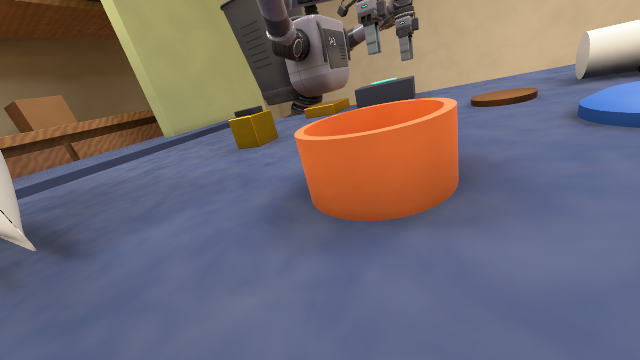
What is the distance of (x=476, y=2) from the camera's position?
3.471 metres

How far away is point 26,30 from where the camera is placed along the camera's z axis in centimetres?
200.8

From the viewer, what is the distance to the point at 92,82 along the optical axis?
9.015 feet

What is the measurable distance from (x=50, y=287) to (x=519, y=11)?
4943 mm

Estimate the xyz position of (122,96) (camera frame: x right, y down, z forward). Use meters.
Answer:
(-2.462, -1.041, 2.995)

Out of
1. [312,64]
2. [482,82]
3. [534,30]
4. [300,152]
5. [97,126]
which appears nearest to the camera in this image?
[300,152]

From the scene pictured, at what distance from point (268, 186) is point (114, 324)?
0.502 ft

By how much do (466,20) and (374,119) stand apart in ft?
15.185

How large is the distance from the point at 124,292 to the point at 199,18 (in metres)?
2.449

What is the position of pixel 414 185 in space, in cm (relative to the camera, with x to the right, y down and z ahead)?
(5.4, 0.3, 13.8)

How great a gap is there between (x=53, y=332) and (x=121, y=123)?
245.2 cm

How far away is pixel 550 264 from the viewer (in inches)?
3.68

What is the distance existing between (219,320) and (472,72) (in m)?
4.814

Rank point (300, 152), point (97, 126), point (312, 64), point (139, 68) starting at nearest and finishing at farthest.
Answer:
point (300, 152), point (312, 64), point (139, 68), point (97, 126)

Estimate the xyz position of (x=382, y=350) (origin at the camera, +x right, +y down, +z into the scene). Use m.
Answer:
(0.021, 0.056, 0.079)

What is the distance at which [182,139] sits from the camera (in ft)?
4.889

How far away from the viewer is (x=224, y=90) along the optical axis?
2.162m

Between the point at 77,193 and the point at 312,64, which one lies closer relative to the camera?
the point at 77,193

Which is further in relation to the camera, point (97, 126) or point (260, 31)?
point (97, 126)

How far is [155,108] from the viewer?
1721 millimetres

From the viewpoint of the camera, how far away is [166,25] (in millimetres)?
1732

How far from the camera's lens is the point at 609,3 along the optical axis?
2965 millimetres

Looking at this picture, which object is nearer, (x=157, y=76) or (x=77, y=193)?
(x=77, y=193)
